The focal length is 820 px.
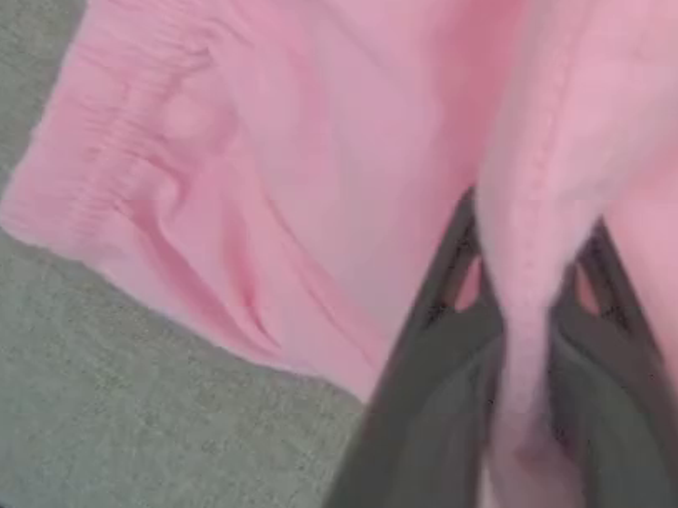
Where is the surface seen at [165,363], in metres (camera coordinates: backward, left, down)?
(-0.197, 0.037, 0.023)

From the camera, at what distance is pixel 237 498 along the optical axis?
0.643 ft

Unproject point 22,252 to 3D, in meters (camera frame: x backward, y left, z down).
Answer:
(-0.209, 0.072, -0.001)

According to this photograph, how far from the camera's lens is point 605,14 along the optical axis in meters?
0.086

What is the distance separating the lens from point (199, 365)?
0.633 ft

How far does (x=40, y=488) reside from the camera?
222 mm

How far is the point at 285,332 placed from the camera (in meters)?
0.169

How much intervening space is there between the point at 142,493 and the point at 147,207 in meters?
0.071

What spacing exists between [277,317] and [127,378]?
2.00 inches

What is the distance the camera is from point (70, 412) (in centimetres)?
21.3

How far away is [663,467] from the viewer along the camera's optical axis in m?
0.066

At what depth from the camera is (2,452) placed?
0.225 m

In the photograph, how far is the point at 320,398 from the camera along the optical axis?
0.181 meters

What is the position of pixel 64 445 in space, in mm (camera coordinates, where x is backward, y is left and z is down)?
(-216, 62, 44)

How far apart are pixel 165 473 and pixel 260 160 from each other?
0.079 meters
